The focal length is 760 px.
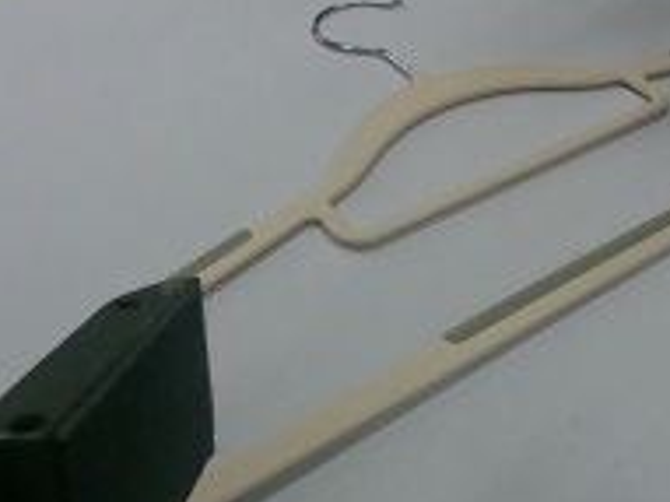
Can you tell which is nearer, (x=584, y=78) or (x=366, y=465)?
(x=366, y=465)

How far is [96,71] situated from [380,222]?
0.159 m

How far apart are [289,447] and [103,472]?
0.128 metres

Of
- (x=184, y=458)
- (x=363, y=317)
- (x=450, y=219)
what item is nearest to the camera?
(x=184, y=458)

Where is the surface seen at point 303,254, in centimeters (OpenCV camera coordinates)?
(-0.9, 0.1, 25.1)

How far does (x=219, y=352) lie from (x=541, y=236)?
11.0cm

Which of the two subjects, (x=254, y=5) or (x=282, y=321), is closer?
(x=282, y=321)

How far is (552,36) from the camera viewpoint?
342mm

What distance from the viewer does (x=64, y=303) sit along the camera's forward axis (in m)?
0.242

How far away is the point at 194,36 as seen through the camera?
359 mm

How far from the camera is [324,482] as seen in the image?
0.627ft

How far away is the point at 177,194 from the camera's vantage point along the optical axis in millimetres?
277

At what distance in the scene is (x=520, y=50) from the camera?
0.334m

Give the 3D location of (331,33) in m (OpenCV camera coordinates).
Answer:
(-0.001, -0.100, 0.355)

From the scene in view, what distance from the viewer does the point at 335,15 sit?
1.206 feet

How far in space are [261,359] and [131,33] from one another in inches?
8.13

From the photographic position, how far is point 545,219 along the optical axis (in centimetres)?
25.4

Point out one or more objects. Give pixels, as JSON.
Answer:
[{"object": "hanger", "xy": [601, 258]}]
